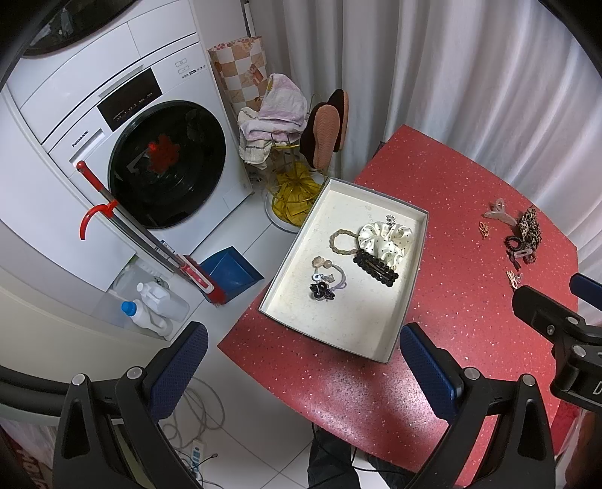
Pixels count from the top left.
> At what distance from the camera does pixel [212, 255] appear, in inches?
40.1 in
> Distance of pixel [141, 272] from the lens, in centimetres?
86.1 cm
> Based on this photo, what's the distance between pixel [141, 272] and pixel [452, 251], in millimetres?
1127 mm
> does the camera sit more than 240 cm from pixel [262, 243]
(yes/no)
No
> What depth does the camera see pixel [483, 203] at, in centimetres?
44.4 cm
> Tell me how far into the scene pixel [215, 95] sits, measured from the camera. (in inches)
25.7 in
